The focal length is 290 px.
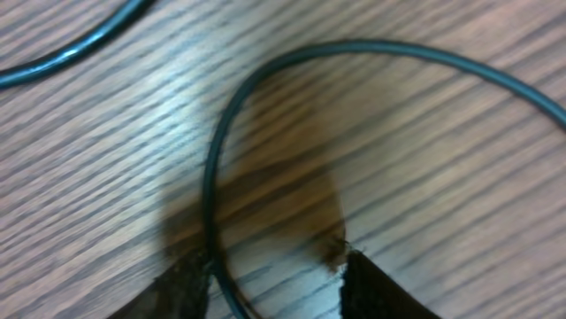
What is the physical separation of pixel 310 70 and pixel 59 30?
2.92 inches

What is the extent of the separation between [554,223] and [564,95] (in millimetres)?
46

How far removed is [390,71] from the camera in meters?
0.090

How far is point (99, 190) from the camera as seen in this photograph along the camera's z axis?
0.091m

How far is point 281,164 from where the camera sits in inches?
3.67

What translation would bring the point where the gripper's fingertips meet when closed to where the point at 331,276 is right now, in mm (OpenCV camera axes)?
(18, 7, 7)

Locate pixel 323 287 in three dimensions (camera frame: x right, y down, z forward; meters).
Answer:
(0.015, 0.046, 0.102)

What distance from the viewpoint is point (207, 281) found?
9.2 cm

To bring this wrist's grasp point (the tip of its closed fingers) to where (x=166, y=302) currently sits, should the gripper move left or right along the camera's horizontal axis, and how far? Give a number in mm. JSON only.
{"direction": "left", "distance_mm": 24}

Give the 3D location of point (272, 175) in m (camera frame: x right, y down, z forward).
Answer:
(-0.002, 0.005, 0.094)

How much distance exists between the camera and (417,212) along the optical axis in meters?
0.099

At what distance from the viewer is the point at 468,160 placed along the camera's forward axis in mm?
97

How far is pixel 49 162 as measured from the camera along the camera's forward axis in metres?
0.088

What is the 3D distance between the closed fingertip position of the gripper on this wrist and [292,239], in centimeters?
0.9

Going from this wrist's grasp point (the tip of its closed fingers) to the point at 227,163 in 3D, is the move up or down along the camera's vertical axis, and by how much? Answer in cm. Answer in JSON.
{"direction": "up", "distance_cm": 3.3}

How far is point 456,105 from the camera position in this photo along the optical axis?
9.3 cm

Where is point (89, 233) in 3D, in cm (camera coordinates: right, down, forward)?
(-6.3, 2.5, 9.3)

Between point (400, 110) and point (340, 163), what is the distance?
0.026 meters

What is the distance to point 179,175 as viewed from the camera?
9.2cm

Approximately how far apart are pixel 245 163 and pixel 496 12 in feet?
0.301
